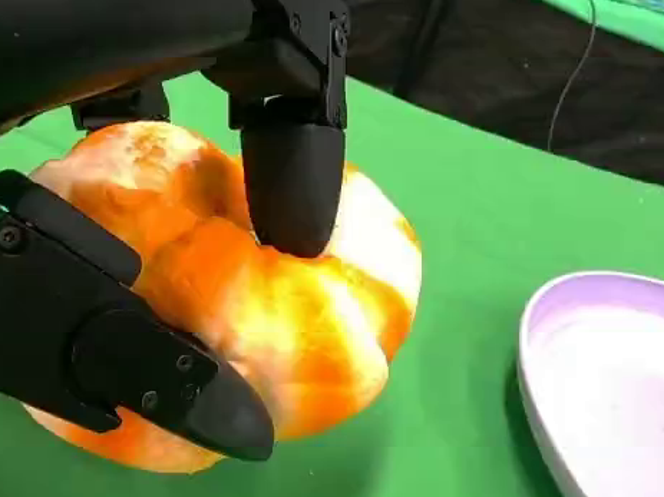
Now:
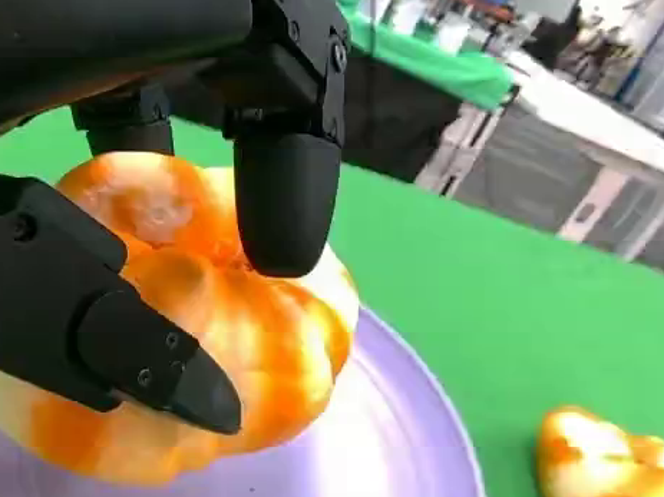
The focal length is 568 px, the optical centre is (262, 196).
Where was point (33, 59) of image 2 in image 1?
on the gripper
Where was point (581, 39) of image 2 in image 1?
out of view
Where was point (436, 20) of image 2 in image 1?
out of view
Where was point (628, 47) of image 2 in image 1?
out of view
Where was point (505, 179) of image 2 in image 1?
out of view
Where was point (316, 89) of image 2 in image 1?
on the gripper
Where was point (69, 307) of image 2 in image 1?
on the gripper
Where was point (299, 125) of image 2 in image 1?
moved
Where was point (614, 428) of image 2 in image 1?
out of view
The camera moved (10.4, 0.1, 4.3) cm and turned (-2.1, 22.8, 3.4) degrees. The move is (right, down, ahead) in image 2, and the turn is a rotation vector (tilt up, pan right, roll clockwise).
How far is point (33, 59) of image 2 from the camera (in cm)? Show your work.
Same point in image 1: it moves with the camera, so can't triangulate
Estimated depth: about 6.2 cm
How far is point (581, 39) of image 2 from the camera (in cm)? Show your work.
Same point in image 1: out of view, so can't triangulate
Estimated depth: about 451.5 cm
